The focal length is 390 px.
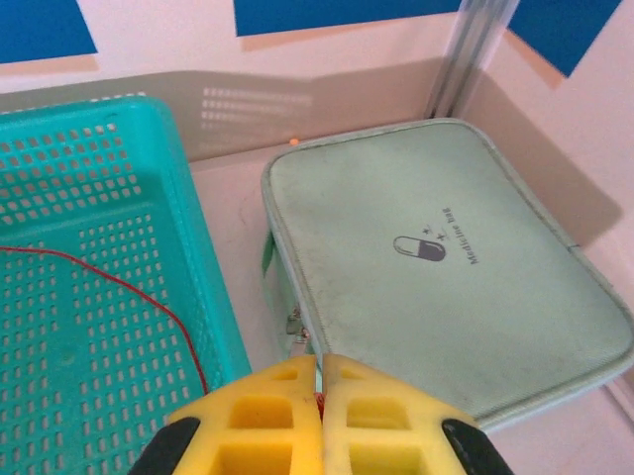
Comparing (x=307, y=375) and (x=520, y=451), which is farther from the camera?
(x=520, y=451)

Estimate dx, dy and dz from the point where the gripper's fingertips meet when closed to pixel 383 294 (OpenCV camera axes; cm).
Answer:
(4.7, 0.6, 17.8)

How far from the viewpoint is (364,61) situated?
0.444 meters

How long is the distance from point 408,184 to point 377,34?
0.656ft

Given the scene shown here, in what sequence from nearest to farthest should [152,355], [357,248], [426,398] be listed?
[426,398] → [357,248] → [152,355]

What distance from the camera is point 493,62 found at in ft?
1.484

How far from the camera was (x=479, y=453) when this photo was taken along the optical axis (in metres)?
0.056

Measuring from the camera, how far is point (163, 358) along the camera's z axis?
0.316m

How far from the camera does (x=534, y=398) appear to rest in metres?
0.236

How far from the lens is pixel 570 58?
1.202ft

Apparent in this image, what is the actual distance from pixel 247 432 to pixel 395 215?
10.50 inches

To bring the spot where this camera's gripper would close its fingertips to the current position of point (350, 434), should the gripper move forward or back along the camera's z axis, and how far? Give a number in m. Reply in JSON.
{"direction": "back", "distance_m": 0.034}

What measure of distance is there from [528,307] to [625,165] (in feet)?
0.602

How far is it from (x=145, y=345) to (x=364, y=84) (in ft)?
1.220

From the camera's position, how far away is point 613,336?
0.856 ft

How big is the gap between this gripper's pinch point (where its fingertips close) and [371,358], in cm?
15.9

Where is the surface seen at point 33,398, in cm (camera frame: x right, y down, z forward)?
(-21.4, 12.2, 29.3)

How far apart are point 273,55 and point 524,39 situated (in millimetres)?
264

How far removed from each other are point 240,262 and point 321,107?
0.736 feet

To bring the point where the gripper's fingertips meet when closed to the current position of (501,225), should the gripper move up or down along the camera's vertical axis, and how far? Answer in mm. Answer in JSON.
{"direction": "up", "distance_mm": 44}

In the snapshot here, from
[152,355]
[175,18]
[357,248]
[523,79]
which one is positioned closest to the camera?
[357,248]

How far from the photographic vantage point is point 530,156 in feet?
1.434

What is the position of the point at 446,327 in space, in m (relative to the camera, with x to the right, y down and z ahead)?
(0.088, 0.060, 0.261)

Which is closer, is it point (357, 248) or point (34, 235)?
point (357, 248)

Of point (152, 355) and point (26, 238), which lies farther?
point (26, 238)

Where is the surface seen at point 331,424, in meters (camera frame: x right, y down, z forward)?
(0.003, 0.030, 0.062)

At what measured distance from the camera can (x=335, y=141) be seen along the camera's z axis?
349mm
